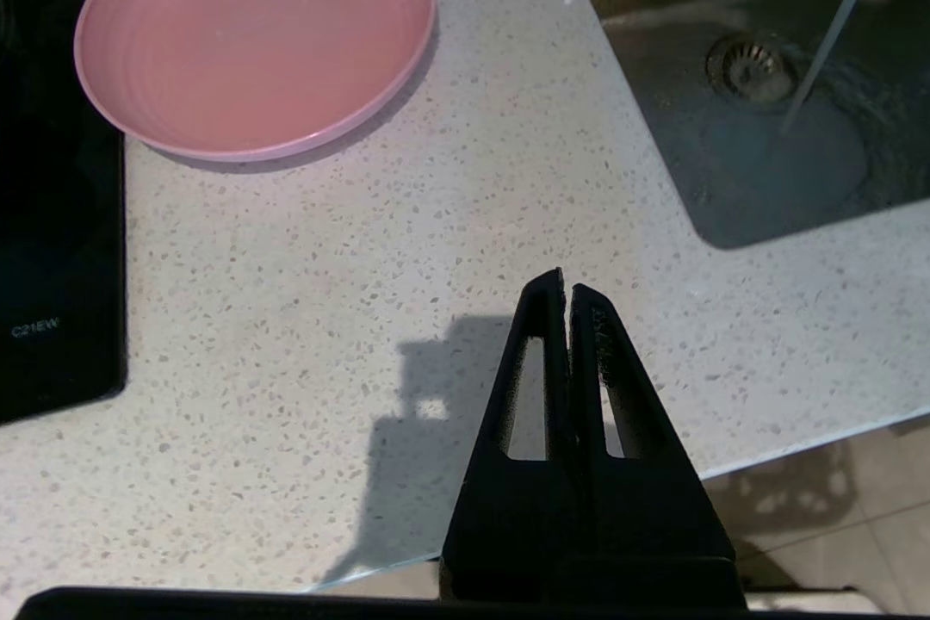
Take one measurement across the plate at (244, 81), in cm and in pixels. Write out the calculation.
Physical span ≈ 18.0 cm
Edges: (79, 81), (406, 81)
Apparent span = 406 − 79 = 327 px
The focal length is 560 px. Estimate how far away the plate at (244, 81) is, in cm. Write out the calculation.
Distance from the camera = focal length × physical span / apparent span = 560 × 18.0 / 327 = 30.8 cm
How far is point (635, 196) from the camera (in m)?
0.29
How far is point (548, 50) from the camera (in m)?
0.34
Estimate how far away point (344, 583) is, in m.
0.23
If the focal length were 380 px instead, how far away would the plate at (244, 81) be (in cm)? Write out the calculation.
Distance from the camera = focal length × physical span / apparent span = 380 × 18.0 / 327 = 20.9 cm
